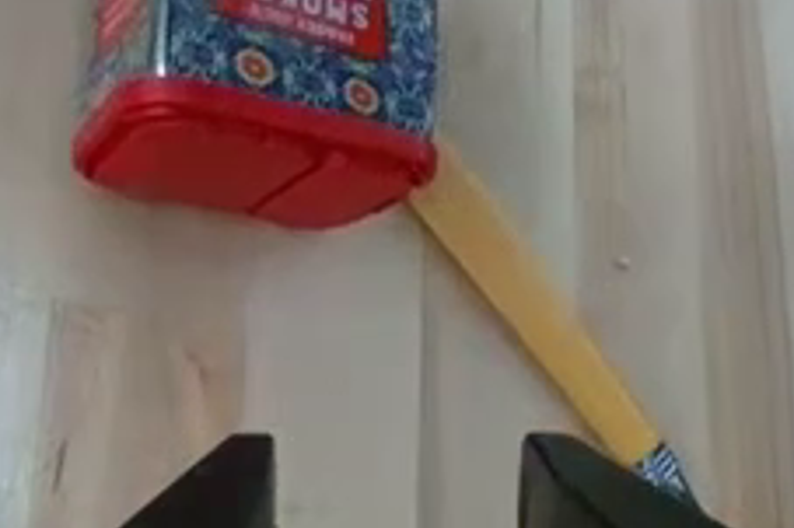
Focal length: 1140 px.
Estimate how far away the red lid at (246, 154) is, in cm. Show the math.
Actual size ~ 6.4 cm
Endpoints: (86, 122), (415, 188)
Apparent size = sqrt((415 - 86)**2 + (188 - 122)**2) = 336 px
Depth = focal length * actual size / apparent size = 1140 * 6.4 / 336 = 21.7 cm
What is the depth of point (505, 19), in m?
0.298
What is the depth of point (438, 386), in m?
0.265
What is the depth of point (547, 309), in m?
0.276
